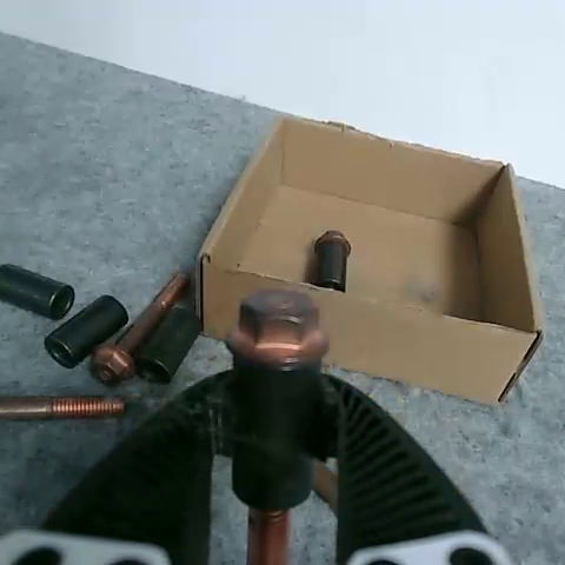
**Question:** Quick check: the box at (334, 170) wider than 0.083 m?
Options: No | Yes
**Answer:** Yes

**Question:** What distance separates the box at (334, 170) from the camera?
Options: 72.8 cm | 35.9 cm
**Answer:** 35.9 cm

